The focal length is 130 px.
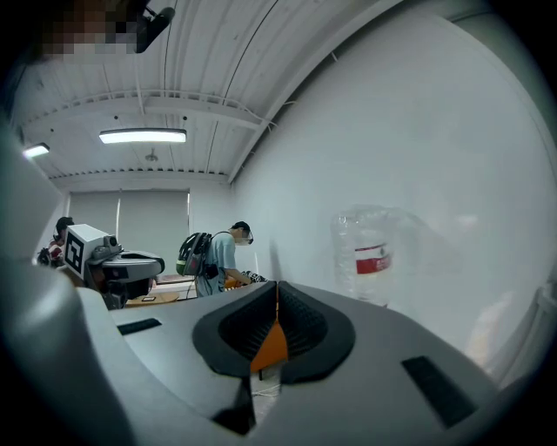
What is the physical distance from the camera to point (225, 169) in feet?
8.921

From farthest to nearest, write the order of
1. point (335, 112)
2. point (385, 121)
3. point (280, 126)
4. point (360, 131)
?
point (280, 126)
point (335, 112)
point (360, 131)
point (385, 121)

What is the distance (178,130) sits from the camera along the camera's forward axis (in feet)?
3.474

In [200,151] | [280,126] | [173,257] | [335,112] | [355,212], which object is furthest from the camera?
[173,257]

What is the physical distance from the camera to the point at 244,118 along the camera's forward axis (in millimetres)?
1323

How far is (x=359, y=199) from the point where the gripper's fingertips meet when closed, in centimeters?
80.3

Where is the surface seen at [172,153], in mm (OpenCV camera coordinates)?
(-1865, -1164, 1779)

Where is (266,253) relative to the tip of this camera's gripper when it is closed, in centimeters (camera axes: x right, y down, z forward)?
(-16.3, 39.9, 162.0)

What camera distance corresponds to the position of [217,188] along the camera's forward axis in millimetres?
2861

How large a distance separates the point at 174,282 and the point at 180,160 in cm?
245.0

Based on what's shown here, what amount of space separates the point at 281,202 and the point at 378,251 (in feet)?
3.642

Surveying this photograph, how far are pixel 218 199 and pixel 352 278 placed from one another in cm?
301.7

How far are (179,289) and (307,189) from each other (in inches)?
115.67

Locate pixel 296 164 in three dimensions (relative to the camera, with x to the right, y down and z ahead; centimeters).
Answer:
(16.1, -53.4, 119.1)

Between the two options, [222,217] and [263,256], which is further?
[222,217]

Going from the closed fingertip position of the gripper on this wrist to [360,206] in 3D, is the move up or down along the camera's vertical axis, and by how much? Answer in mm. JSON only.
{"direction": "up", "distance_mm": 105}

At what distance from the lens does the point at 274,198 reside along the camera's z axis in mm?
1521

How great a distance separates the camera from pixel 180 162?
6.844ft

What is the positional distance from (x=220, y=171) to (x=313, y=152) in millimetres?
2455

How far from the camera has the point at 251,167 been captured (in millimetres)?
2093

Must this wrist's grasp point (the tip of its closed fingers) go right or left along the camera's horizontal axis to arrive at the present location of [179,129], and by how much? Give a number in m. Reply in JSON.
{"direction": "left", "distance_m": 1.091}

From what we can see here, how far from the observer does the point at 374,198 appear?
2.092 ft

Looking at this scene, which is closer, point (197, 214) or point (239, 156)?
point (239, 156)

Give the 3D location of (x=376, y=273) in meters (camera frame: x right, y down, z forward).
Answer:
(0.345, 0.188, 0.387)

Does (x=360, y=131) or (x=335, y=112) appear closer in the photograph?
(x=360, y=131)

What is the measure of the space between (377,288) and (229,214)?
2960mm

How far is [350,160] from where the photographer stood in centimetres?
74.8
